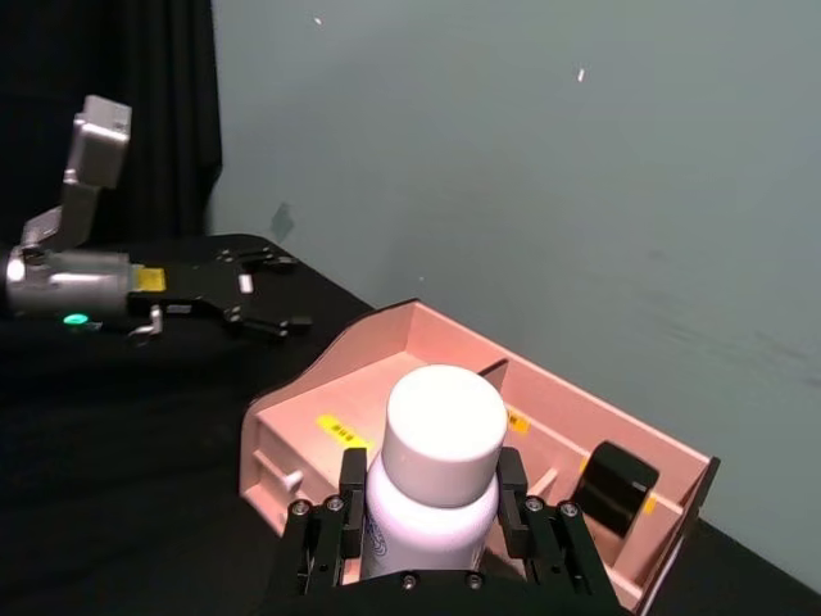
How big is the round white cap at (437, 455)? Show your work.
Physical size ≈ 3.8 cm
Endpoints: (425, 503), (459, 369)
Size in the image = √((459 − 425)² + (503 − 369)²) = 138 px
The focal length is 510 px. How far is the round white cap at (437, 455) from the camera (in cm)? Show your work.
Depth = focal length × physical size ÷ size in the image = 510 × 3.8 ÷ 138 = 14.0 cm
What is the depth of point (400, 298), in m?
0.736
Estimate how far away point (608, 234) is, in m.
0.509
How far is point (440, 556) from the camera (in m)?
0.138
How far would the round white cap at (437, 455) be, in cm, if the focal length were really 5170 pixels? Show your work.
Depth = focal length × physical size ÷ size in the image = 5170 × 3.8 ÷ 138 = 142.4 cm
